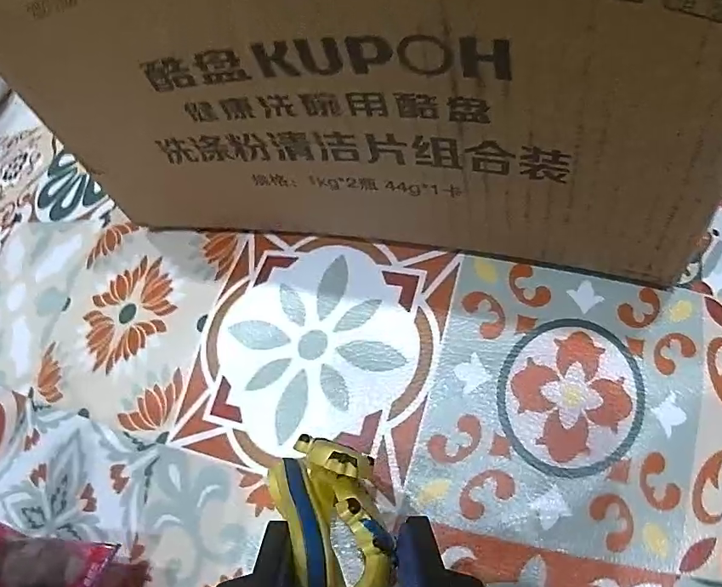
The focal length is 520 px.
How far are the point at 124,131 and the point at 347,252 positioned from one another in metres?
0.095

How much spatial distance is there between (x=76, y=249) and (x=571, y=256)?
9.20 inches

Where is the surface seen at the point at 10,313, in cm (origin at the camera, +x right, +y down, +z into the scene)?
(-19.1, 0.2, 24.3)

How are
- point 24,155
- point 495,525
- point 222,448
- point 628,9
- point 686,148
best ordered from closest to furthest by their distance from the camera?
point 628,9, point 686,148, point 495,525, point 222,448, point 24,155

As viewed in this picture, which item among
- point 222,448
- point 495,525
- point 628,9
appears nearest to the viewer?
point 628,9

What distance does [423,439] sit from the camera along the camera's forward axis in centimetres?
16.1

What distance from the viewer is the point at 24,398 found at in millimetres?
212

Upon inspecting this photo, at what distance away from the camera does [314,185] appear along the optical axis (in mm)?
174

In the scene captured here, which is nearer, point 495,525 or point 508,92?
point 508,92

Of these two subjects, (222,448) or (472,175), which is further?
(222,448)

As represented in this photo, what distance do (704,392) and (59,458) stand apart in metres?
0.251

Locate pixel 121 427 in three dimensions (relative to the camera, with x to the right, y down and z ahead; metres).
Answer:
(-0.096, 0.050, 0.189)

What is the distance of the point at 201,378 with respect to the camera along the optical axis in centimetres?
19.1

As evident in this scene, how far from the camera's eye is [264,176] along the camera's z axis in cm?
17.5

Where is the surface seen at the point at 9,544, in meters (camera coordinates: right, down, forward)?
(-0.125, 0.082, 0.138)

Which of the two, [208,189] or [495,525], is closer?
[495,525]

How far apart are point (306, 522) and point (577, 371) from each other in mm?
102

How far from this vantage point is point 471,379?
0.548 feet

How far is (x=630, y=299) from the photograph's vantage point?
0.554ft

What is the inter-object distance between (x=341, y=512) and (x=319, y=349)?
0.257ft

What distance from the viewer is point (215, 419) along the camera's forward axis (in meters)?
0.181

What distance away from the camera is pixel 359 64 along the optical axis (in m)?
0.122

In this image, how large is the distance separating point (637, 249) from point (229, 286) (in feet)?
0.497
